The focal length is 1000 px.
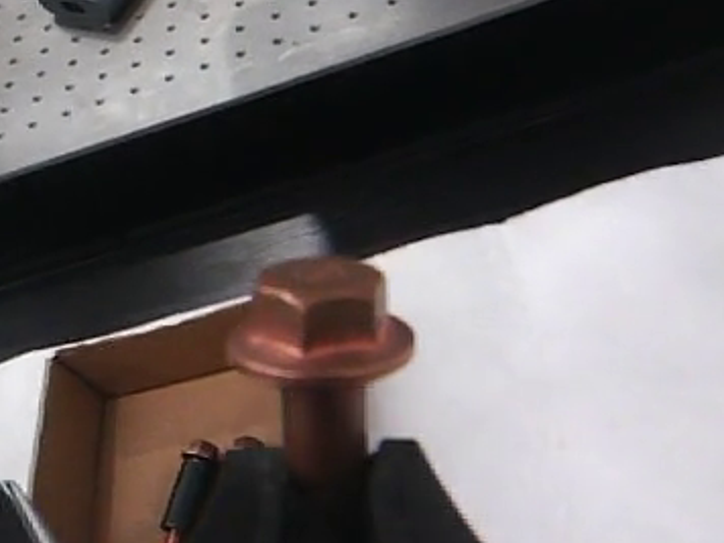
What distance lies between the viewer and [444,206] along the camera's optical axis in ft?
1.846

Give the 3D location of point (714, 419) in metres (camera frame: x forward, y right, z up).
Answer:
(0.447, 0.153, -0.064)

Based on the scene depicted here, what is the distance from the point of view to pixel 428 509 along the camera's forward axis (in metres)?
0.100

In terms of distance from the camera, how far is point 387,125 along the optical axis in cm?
60.5

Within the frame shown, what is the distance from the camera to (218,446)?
0.516m

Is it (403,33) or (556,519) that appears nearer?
(556,519)

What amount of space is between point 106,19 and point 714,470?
46.4 centimetres

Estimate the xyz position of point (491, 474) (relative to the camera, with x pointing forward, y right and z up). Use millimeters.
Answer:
(464, 58, -92)

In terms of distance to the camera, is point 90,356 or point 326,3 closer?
point 90,356

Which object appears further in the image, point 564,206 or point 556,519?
point 564,206

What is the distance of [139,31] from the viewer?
0.650m

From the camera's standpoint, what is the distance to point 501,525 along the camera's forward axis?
45.0 cm

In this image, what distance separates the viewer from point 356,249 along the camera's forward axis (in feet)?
1.853

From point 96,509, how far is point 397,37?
0.997 ft

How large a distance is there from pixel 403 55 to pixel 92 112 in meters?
0.200

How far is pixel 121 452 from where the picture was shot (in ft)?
1.742

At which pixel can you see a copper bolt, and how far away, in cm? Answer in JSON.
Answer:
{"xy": [318, 332], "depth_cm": 10.0}

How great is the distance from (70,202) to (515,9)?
0.298m
